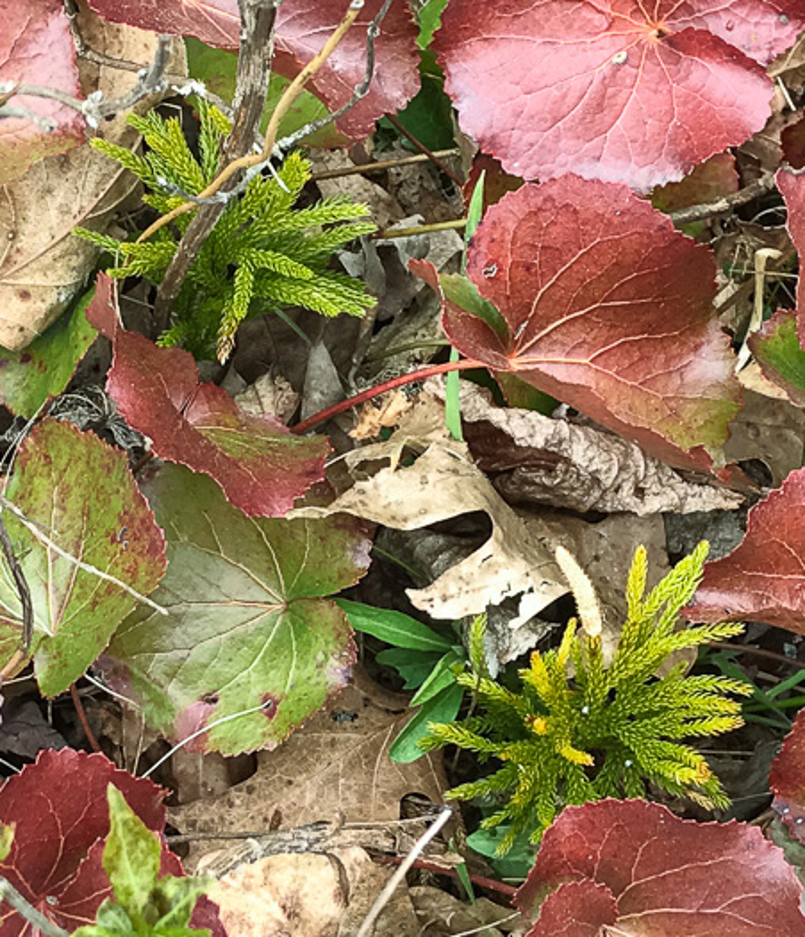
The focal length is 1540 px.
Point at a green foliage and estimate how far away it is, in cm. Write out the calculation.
Pixel: (600, 714)
Edge pixels: (450, 796), (739, 625)
Size in pixels = √((739 - 450)² + (796 - 625)²) = 336 px
Real size ≈ 8.2 cm
Depth = focal length · real size / size in pixels = 1540 · 8.2 / 336 = 37.6 cm
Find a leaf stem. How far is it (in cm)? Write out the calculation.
Pixel: (386, 389)
Edge pixels: (291, 429), (481, 361)
Size in pixels = √((481 - 291)² + (429 - 361)²) = 202 px
Real size ≈ 5.1 cm
Depth = focal length · real size / size in pixels = 1540 · 5.1 / 202 = 38.9 cm
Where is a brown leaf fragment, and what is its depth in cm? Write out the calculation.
Pixel: (572, 461)
Edge pixels: (425, 389), (736, 504)
Size in pixels = √((736 - 425)² + (504 - 389)²) = 332 px
Real size ≈ 8.7 cm
Depth = focal length · real size / size in pixels = 1540 · 8.7 / 332 = 40.4 cm
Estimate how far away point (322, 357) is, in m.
0.422
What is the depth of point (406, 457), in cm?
40.7
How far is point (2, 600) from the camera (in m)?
0.369
